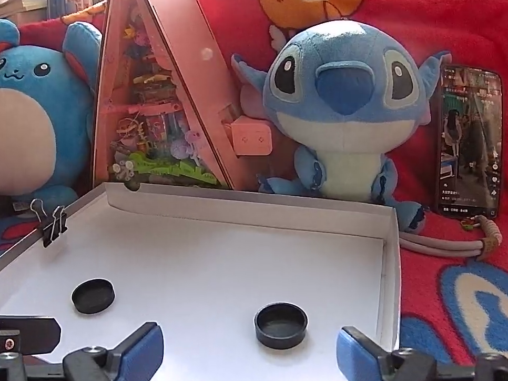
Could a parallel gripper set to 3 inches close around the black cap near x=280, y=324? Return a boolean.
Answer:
True
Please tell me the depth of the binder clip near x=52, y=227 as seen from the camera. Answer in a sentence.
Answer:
The binder clip near x=52, y=227 is at a depth of 13 inches.
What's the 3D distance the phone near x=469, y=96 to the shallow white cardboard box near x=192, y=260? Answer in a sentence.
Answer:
The distance of the phone near x=469, y=96 from the shallow white cardboard box near x=192, y=260 is about 13 inches.
